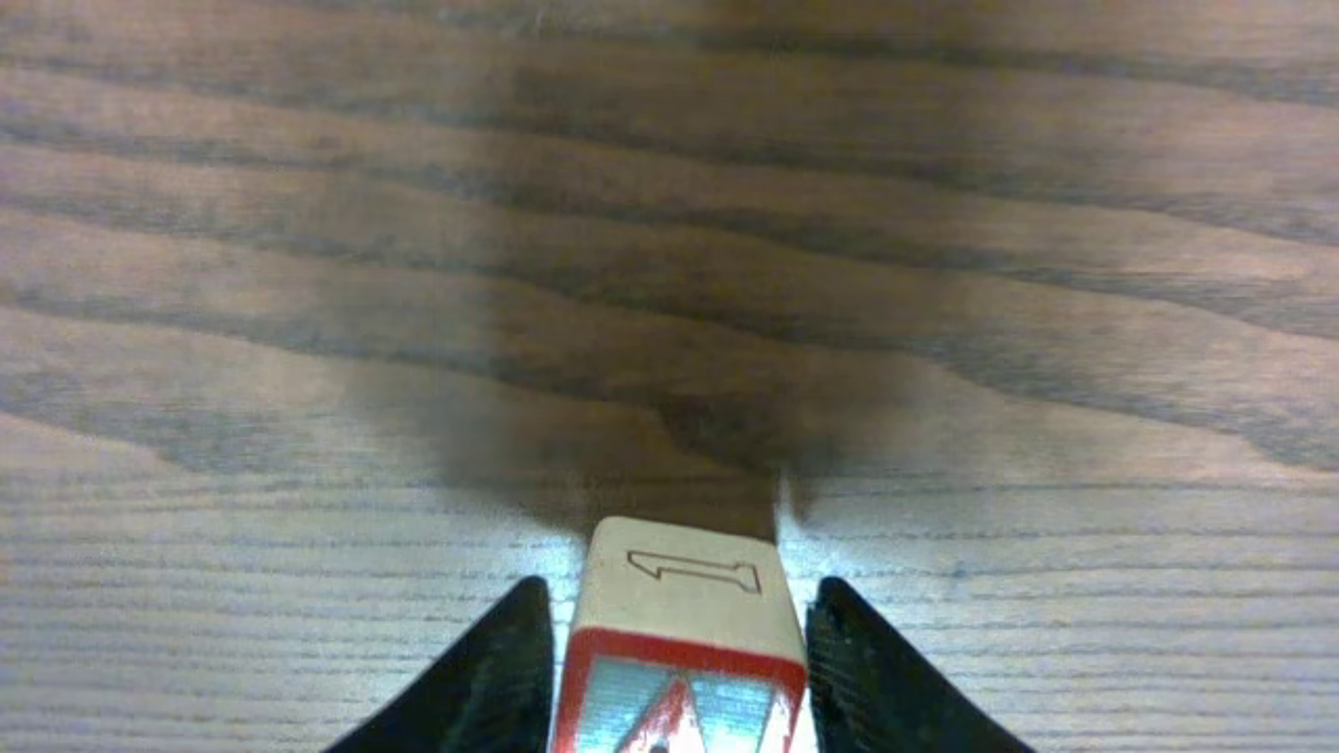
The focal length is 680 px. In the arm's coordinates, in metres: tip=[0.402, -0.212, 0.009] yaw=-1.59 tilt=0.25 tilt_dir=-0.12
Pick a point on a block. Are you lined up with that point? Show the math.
Block: pixel (685, 645)
Going straight down, the gripper lands at: (667, 617)
Gap right in the image ≈ 0.001 m
Gap up in the image ≈ 0.005 m, ignoring height (the point only appears below the landing spot because of the viewpoint)
Image right, in the arm's axes = (cos(yaw), sin(yaw)) = (cos(-1.59), sin(-1.59)) = (-0.019, -1.000)
Image up, in the arm's axes = (-sin(yaw), cos(yaw)) = (1.000, -0.019)
Move = gap right · image right + gap up · image up = 0.001 · (-0.019, -1.000) + 0.005 · (1.000, -0.019) = (0.005, -0.001) m
Target = tip + move = (0.402, -0.212) + (0.005, -0.001) = (0.407, -0.213) m
Length of the move = √(0.005² + (-0.001)²) = 0.005 m
Lined up (within 0.02 m)? 0.005 < 0.02, so yes
